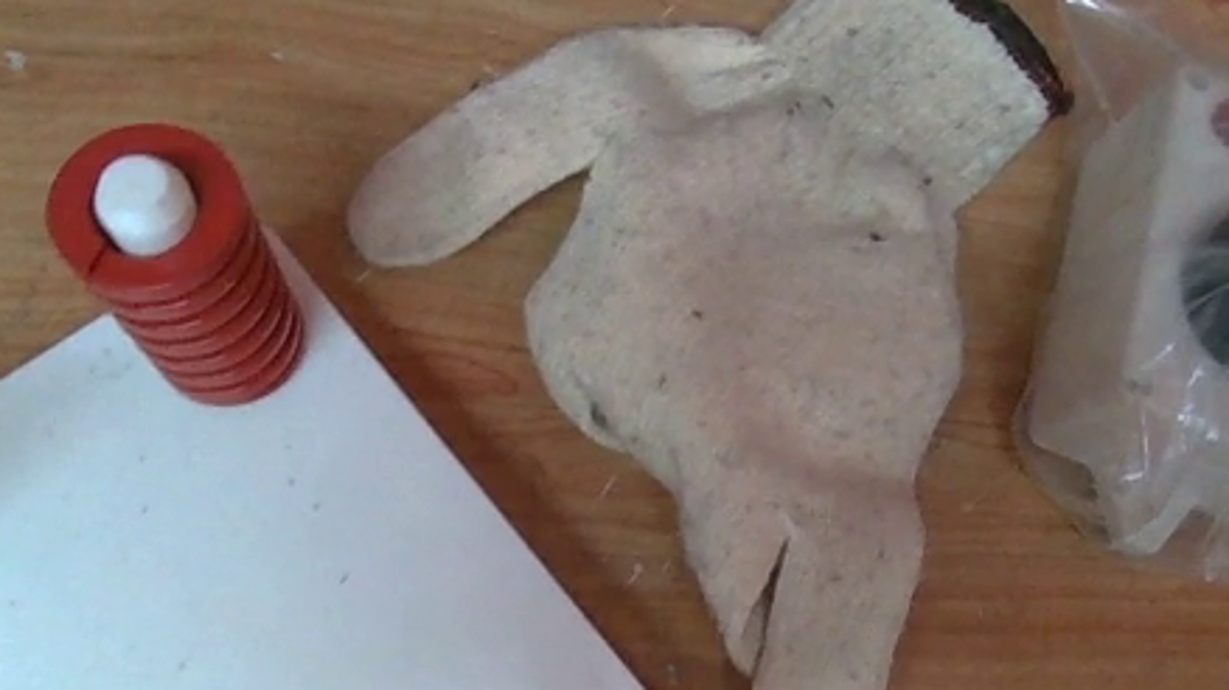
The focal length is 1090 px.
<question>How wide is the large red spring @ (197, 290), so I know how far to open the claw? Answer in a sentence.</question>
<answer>The large red spring @ (197, 290) is roughly 2.8 cm across.</answer>
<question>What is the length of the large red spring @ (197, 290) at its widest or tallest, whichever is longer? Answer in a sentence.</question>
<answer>End to end, the large red spring @ (197, 290) spans about 5.7 cm.</answer>
